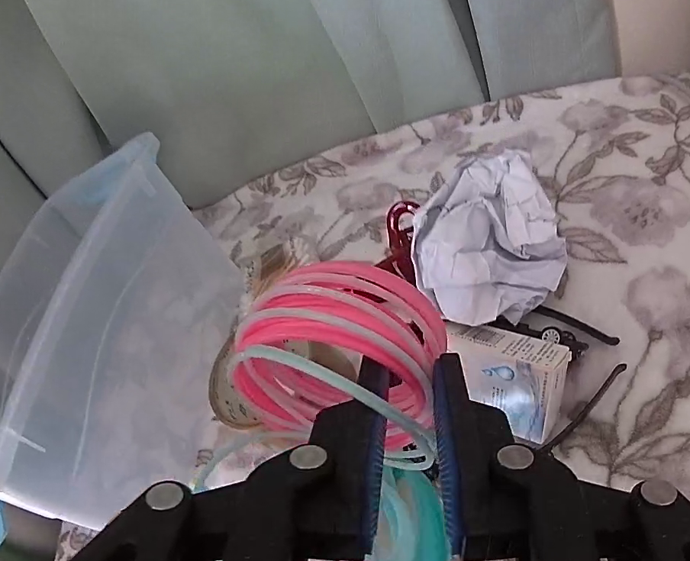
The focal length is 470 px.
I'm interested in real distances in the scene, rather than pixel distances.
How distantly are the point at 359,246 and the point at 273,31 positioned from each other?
0.204 m

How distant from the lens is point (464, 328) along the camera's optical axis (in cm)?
24.4

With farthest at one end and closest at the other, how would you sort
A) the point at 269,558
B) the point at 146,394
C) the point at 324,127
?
the point at 324,127, the point at 146,394, the point at 269,558

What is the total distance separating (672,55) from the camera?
1.053 feet

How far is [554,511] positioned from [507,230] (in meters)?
0.184

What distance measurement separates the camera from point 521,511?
0.216 feet

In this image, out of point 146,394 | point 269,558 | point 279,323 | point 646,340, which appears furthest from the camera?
point 146,394

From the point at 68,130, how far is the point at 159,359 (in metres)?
0.289

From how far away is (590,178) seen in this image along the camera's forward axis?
307mm

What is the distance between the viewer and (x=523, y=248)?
228mm

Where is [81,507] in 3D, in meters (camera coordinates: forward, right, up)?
(0.236, -0.170, -0.145)

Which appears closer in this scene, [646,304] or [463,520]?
[463,520]

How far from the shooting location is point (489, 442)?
8.1cm

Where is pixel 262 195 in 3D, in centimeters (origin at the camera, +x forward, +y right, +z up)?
(52.0, -9.5, 9.4)

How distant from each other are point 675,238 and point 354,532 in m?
0.282

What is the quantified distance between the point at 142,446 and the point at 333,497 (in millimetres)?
276

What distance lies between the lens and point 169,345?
34.1 centimetres

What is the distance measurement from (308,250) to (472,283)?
0.185m

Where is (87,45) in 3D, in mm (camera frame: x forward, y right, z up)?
(346, -248, 208)

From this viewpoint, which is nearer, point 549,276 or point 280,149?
point 549,276

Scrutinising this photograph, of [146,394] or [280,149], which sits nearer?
[146,394]

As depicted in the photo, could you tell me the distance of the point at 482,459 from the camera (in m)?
0.077

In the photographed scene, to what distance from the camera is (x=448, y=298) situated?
235 millimetres
